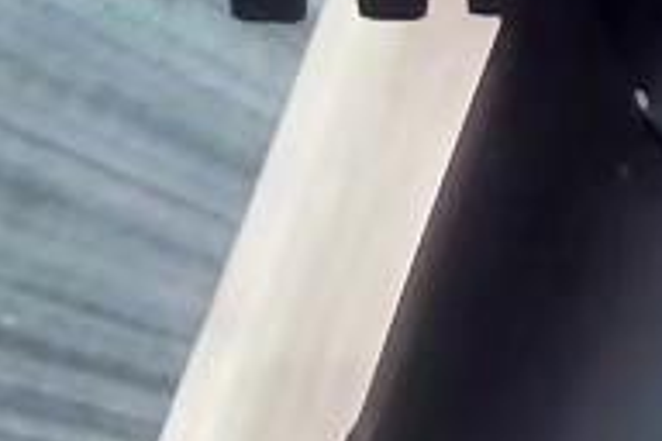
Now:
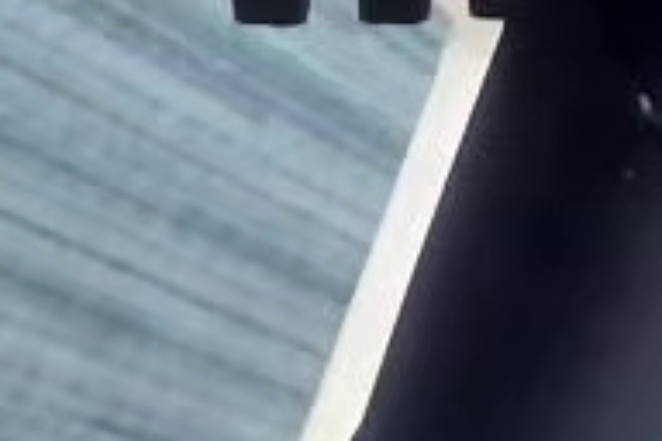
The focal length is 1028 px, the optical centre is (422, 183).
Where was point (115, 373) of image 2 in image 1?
[36, 239]
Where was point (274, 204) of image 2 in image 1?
[184, 81]
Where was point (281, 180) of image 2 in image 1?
[190, 58]
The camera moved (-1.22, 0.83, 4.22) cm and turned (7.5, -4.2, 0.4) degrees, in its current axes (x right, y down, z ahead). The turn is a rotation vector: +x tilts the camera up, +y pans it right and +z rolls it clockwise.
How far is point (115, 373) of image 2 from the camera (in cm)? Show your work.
Match in image 1: (36, 239)
Lens distortion: small
Corrected for the turn = (36, 239) rotated by (-7.5, 4.2, -0.4) degrees = (115, 375)
Parallax in y = 375 − 373 = 2 px, too small to triangulate
Estimated depth ≈ 50.0 cm
